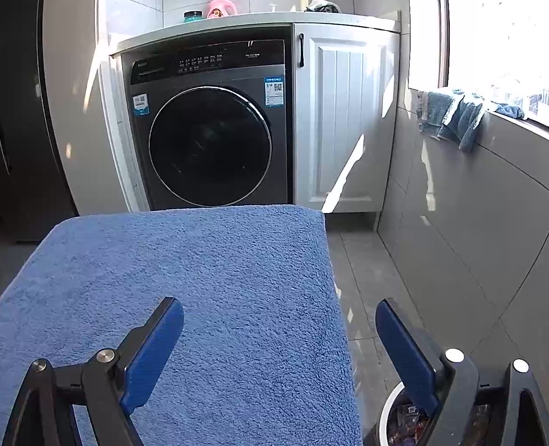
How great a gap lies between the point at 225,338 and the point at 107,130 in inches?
37.45

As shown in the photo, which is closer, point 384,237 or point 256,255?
point 256,255

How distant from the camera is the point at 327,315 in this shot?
28.7 centimetres

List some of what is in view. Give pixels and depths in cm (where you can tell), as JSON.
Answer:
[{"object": "round white-rimmed trash bin", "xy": [403, 429], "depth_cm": 38.2}, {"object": "blue towel", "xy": [181, 295]}]

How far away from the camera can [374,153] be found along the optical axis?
100.9 centimetres

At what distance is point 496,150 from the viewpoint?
416mm

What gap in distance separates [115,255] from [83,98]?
80.0 cm

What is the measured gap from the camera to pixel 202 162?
979 mm

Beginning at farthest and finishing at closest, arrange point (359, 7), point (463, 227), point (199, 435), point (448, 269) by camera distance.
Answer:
point (359, 7)
point (448, 269)
point (463, 227)
point (199, 435)

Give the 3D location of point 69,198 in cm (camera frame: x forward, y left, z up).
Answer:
(103.2, 102.8, 12.8)

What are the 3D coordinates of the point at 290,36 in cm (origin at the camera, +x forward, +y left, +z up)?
(77.6, -5.5, 66.4)

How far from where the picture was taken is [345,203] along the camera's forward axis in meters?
1.15

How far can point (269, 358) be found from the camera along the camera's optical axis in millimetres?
244

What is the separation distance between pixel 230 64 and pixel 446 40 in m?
0.81

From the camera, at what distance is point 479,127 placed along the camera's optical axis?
460mm

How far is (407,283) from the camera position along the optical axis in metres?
0.91

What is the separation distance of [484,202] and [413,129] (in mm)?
425

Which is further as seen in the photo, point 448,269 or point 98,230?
point 448,269
